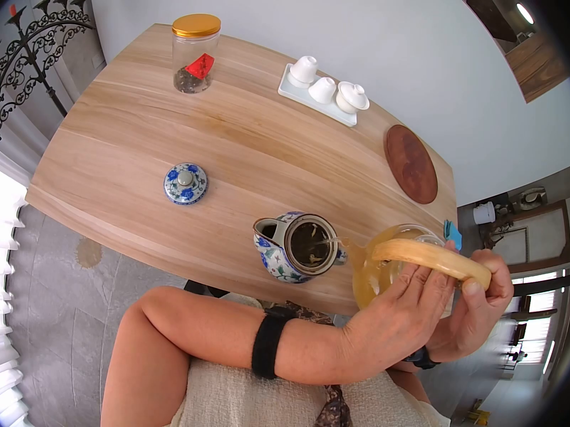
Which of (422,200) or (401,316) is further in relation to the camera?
(422,200)

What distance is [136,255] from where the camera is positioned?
0.903 feet

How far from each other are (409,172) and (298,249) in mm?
429

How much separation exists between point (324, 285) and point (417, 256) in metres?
0.259

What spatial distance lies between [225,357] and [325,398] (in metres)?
0.111

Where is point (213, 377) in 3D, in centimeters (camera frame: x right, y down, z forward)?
(-6.3, 15.7, 15.7)

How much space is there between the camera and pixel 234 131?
38.5 cm

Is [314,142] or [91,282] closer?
[314,142]

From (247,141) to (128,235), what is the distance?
0.269 metres

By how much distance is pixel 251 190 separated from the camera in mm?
371

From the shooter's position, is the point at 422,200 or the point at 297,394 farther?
the point at 422,200

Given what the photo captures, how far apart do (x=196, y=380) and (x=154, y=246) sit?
216 mm

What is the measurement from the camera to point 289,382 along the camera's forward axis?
0.166 meters

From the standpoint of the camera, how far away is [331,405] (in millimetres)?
135

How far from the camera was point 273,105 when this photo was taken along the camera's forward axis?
0.432 metres

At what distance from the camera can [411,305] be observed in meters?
0.152

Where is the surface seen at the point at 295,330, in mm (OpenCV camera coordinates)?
(11, 101, 169)

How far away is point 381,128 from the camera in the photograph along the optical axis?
1.819ft

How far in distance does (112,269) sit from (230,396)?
101.6 centimetres

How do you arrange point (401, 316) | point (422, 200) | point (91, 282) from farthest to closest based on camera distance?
point (91, 282)
point (422, 200)
point (401, 316)

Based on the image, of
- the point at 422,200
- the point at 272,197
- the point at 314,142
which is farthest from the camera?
the point at 422,200

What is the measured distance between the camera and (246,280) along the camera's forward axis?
1.105 feet

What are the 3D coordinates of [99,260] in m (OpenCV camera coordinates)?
(-0.877, 0.230, 0.748)
